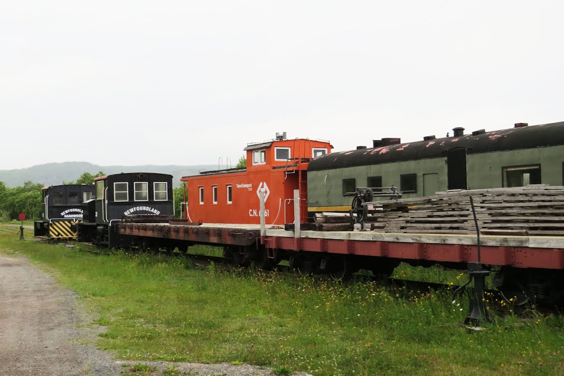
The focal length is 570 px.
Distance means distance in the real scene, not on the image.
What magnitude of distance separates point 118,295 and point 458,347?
7.29 m

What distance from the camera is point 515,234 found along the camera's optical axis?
8.22 meters

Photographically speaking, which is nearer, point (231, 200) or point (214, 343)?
point (214, 343)

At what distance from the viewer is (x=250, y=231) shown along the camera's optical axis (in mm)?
13773

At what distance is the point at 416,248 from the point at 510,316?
6.23ft

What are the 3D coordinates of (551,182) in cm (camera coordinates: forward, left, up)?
(1208, -574, 11)

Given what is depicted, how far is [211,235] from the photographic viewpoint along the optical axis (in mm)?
15477

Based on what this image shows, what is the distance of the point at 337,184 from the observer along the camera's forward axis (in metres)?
17.8

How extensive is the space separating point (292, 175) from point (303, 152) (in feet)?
6.51

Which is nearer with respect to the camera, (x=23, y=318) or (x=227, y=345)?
(x=227, y=345)

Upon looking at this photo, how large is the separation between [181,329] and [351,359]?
2887 mm

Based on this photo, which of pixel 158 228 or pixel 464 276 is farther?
pixel 158 228

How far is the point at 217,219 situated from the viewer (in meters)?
22.6

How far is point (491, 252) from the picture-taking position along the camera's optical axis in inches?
319

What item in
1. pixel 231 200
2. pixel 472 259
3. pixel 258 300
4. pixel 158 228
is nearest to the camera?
pixel 472 259

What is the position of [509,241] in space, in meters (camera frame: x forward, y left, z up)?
(7.88, -3.15, -0.74)

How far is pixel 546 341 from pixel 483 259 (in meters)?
1.74

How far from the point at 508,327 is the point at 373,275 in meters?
5.61

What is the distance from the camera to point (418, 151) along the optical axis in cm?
1535

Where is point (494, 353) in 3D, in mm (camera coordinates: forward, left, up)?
(6375, -2385, -1859)

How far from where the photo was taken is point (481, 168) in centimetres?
1362

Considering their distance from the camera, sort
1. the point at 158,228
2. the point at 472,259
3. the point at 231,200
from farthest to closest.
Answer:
the point at 231,200
the point at 158,228
the point at 472,259

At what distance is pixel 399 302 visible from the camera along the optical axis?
9.17m
